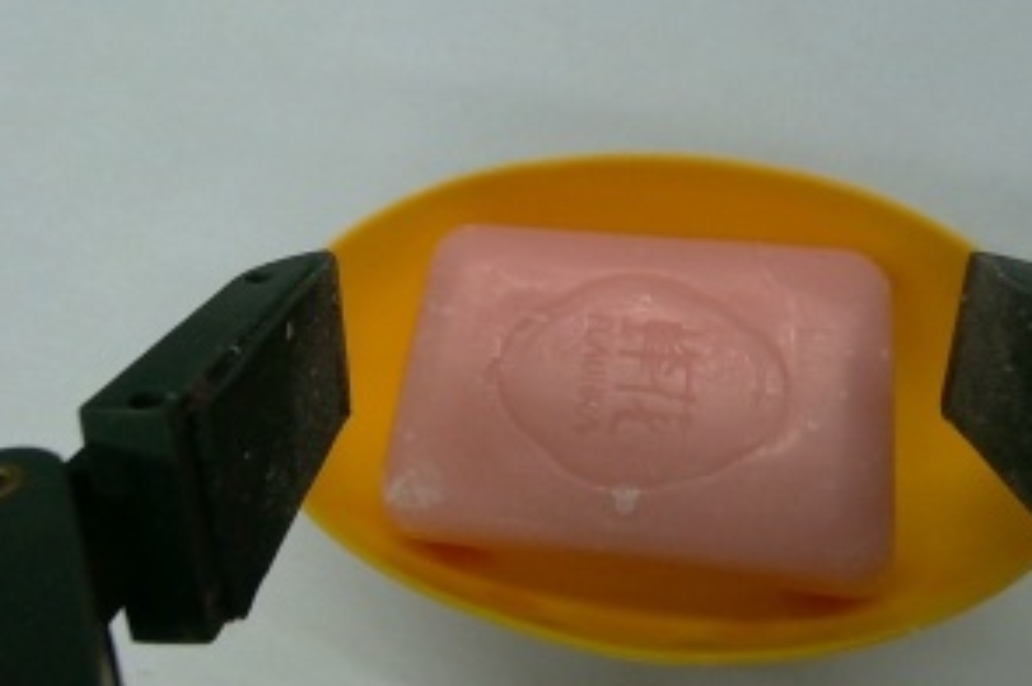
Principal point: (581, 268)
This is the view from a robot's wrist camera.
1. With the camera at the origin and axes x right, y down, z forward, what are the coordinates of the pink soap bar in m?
(0.009, 0.022, 0.113)
